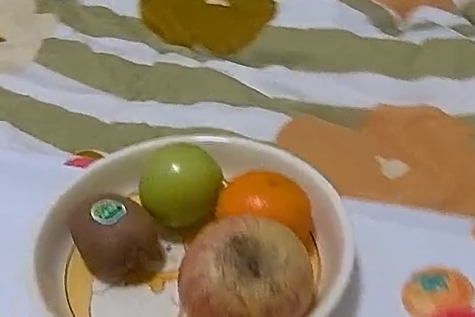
<question>Should I advise someone starting from the green apple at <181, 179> to search to the right in the image for the orange at <263, 194>? Format: JSON</question>
<answer>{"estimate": "yes"}</answer>
<question>Pushing the orange at <263, 194> in a straight line until it touches the green apple: which way does the orange at <263, 194> travel in the camera's view, right or left? Format: JSON</question>
<answer>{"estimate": "left"}</answer>
